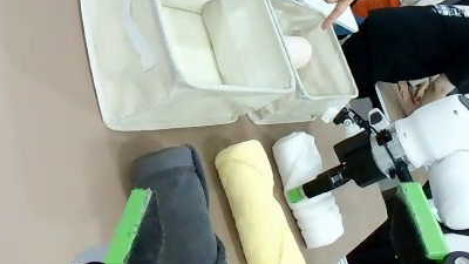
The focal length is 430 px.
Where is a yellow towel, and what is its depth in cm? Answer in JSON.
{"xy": [276, 261], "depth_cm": 56.3}
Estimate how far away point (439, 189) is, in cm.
61.6
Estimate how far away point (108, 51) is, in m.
0.499
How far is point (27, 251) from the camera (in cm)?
33.2
